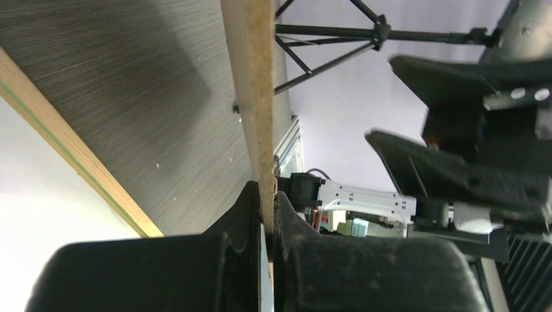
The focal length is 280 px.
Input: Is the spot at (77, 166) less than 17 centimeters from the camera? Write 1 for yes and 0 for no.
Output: 0
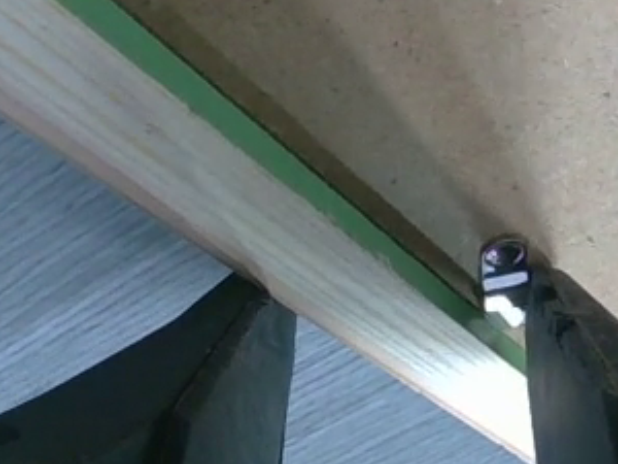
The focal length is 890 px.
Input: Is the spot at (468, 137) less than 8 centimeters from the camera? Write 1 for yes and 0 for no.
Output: 0
